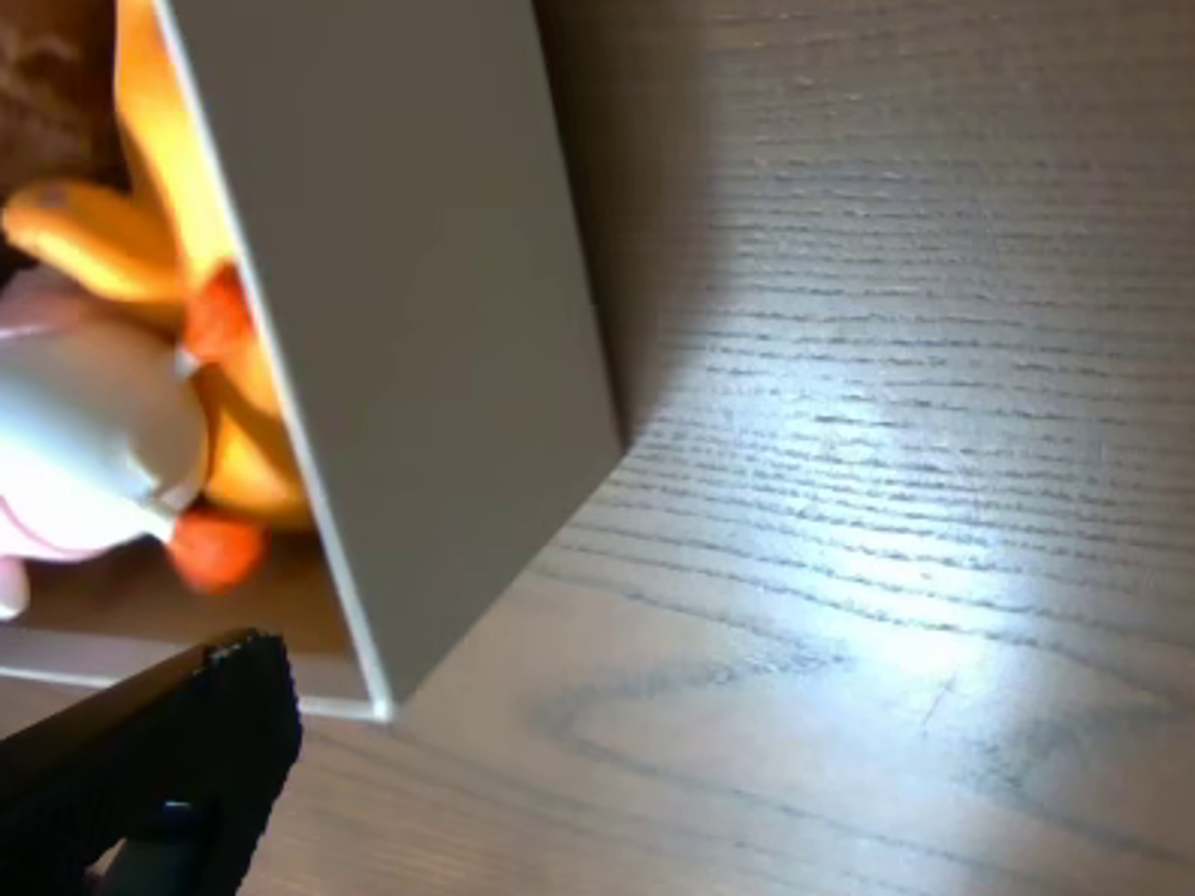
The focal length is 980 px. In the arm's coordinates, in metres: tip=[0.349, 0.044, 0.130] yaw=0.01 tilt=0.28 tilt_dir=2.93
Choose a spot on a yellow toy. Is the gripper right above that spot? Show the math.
Yellow toy: at (140, 245)
Where the gripper would land: (919, 298)
Offset right in the picture ≈ -0.150 m
Offset up in the picture ≈ 0.017 m
Picture right, in the arm's axes = (cos(yaw), sin(yaw)) = (cos(0.01), sin(0.01)) = (1.000, 0.010)
Picture up, in the arm's axes = (-sin(yaw), cos(yaw)) = (-0.010, 1.000)
Move = offset right × picture right + offset up × picture up = -0.150 × (1.000, 0.010) + 0.017 × (-0.010, 1.000) = (-0.150, 0.016) m
New position = tip + move = (0.349, 0.044) + (-0.150, 0.016) = (0.199, 0.060) m
Length of the move = √((-0.150)² + 0.016²) = 0.151 m
Lined up (within 0.02 m)? 0.151 ≥ 0.02, so no
